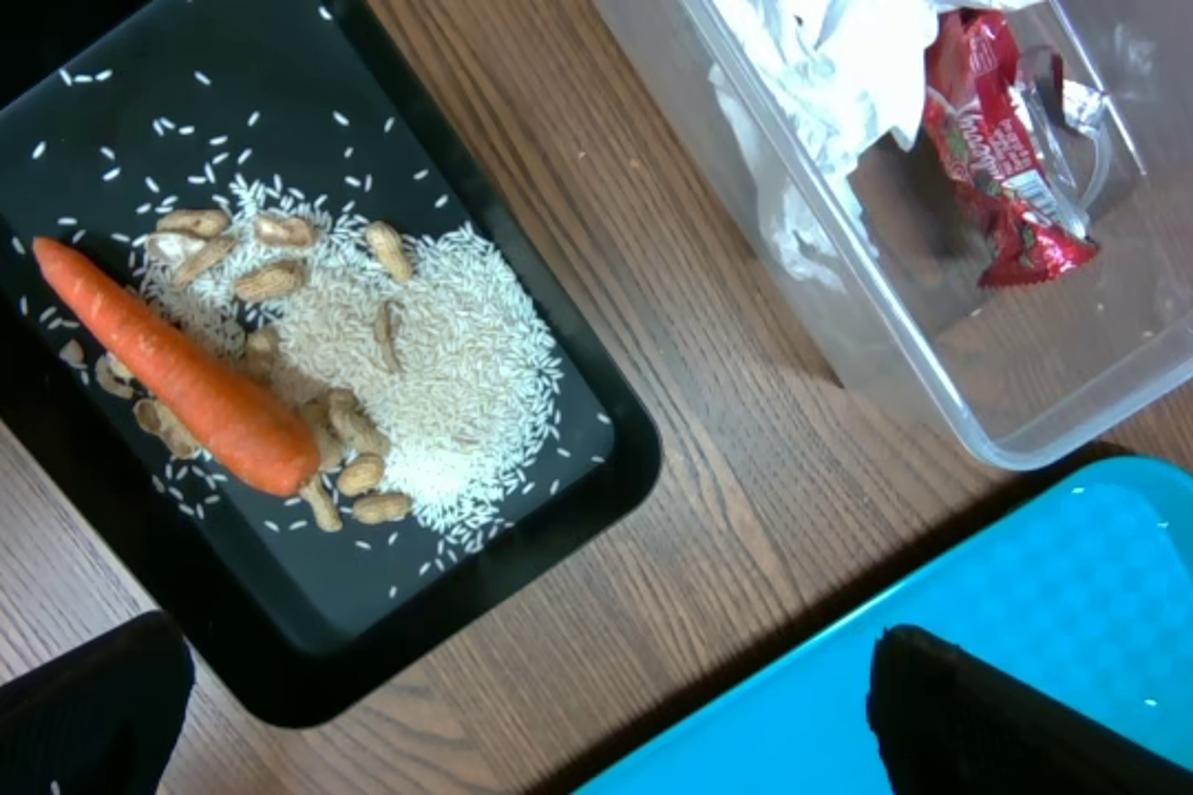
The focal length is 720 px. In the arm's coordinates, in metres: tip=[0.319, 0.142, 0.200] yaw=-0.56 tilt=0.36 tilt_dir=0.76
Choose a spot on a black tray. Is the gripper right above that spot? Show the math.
Black tray: pixel (3, 43)
Spot straight below the gripper: (485, 429)
Error right in the image ≈ -0.171 m
Error up in the image ≈ 0.139 m
Image right, in the arm's axes = (cos(yaw), sin(yaw)) = (cos(-0.56), sin(-0.56)) = (0.847, -0.531)
Image up, in the arm's axes = (-sin(yaw), cos(yaw)) = (0.531, 0.847)
Move = error right × image right + error up × image up = -0.171 × (0.847, -0.531) + 0.139 × (0.531, 0.847) = (-0.071, 0.209) m
Goal = tip + move = (0.319, 0.142) + (-0.071, 0.209) = (0.248, 0.351) m
Length of the move = √((-0.071)² + 0.209²) = 0.221 m
Lined up (within 0.02 m)? 0.221 ≥ 0.02, so no
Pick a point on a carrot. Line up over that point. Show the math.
Carrot: pixel (257, 438)
Spot straight below the gripper: (485, 429)
Error right in the image ≈ -0.084 m
Error up in the image ≈ 0.000 m
Image right, in the arm's axes = (cos(yaw), sin(yaw)) = (cos(-0.56), sin(-0.56)) = (0.847, -0.531)
Image up, in the arm's axes = (-sin(yaw), cos(yaw)) = (0.531, 0.847)
Move = error right × image right + error up × image up = -0.084 × (0.847, -0.531) + 0.000 × (0.531, 0.847) = (-0.071, 0.045) m
Goal = tip + move = (0.319, 0.142) + (-0.071, 0.045) = (0.248, 0.187) m
Length of the move = √((-0.071)² + 0.045²) = 0.084 m
Lined up before the move (within 0.02 m)? 0.084 ≥ 0.02, so no
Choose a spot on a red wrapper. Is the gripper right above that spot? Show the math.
Red wrapper: pixel (975, 124)
Spot straight below the gripper: (485, 429)
Error right in the image ≈ 0.172 m
Error up in the image ≈ 0.116 m
Image right, in the arm's axes = (cos(yaw), sin(yaw)) = (cos(-0.56), sin(-0.56)) = (0.847, -0.531)
Image up, in the arm's axes = (-sin(yaw), cos(yaw)) = (0.531, 0.847)
Move = error right × image right + error up × image up = 0.172 × (0.847, -0.531) + 0.116 × (0.531, 0.847) = (0.207, 0.007) m
Goal = tip + move = (0.319, 0.142) + (0.207, 0.007) = (0.526, 0.149) m
Length of the move = √(0.207² + 0.007²) = 0.207 m
Lined up (within 0.02 m)? 0.207 ≥ 0.02, so no
